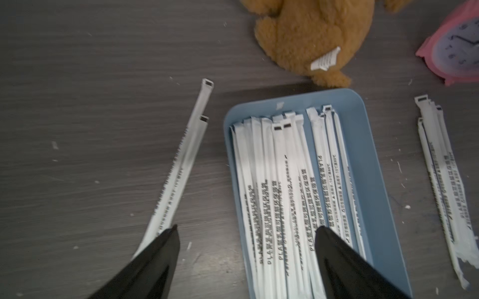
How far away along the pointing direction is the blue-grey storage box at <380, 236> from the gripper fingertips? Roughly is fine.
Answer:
That'd be 0.08 m.
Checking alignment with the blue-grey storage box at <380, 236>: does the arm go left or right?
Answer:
Right, as far as I can tell.
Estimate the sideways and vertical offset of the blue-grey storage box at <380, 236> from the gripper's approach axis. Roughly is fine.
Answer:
You'd move 0.17 m right and 0.10 m down.
